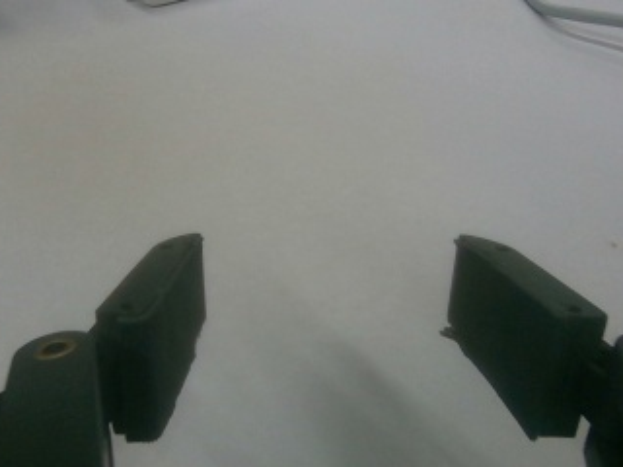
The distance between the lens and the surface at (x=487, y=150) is 21.5 centimeters.
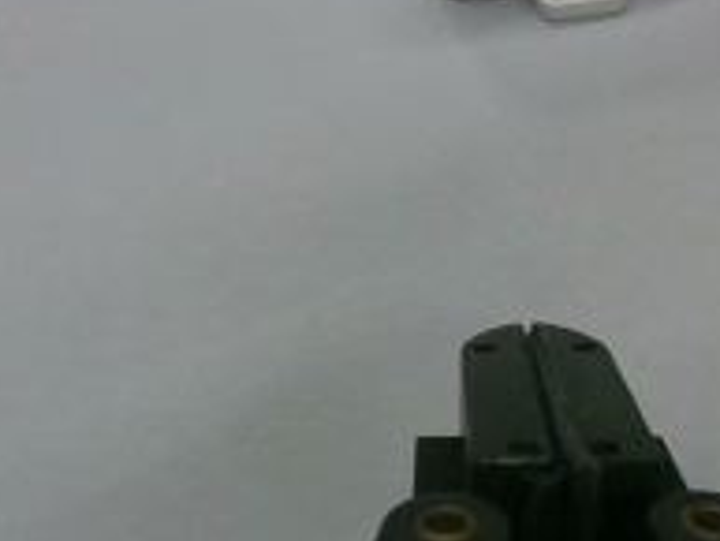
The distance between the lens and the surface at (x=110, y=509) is 15.2 centimeters.
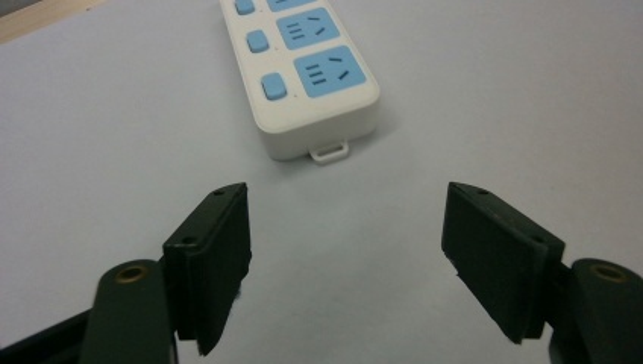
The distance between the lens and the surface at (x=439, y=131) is 19.9 centimeters.
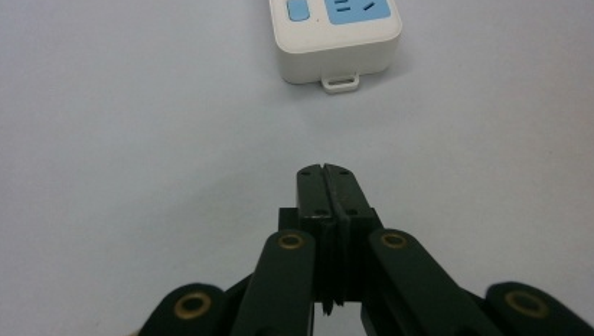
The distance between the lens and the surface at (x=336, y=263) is 8.1 centimeters.
